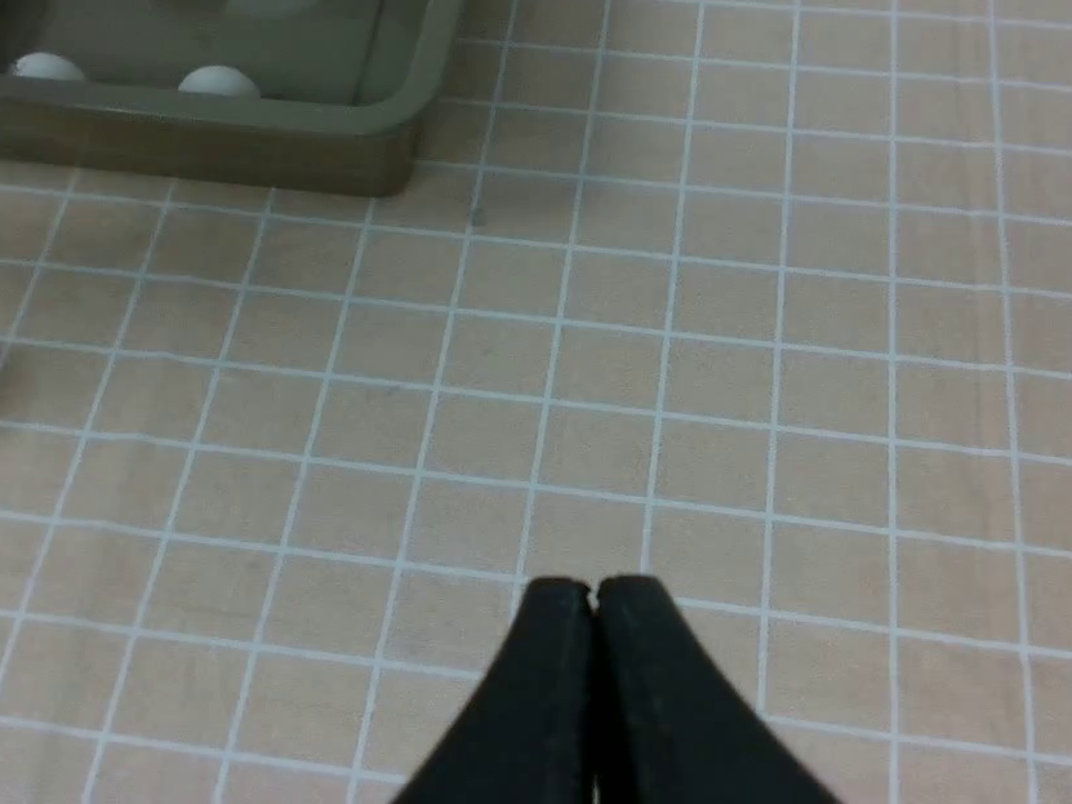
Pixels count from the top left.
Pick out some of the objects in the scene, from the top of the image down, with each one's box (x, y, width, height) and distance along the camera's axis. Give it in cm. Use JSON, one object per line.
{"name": "white ball", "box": [9, 52, 77, 29], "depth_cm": 54.5}
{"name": "white ball", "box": [179, 66, 82, 31], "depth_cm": 53.7}

